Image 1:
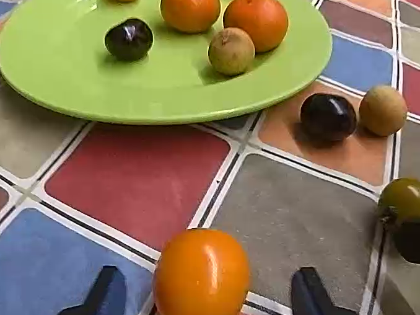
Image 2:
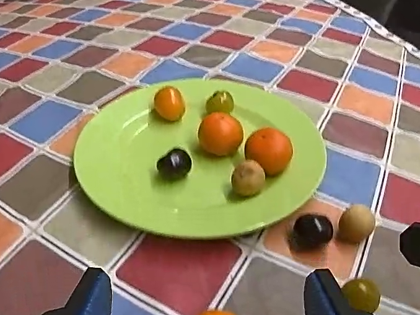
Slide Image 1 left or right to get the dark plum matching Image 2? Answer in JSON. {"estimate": "right"}
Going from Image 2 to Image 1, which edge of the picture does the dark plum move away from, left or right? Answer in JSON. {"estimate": "right"}
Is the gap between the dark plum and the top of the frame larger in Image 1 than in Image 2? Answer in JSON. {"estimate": "no"}
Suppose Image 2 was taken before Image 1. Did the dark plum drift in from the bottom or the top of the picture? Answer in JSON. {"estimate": "the bottom"}
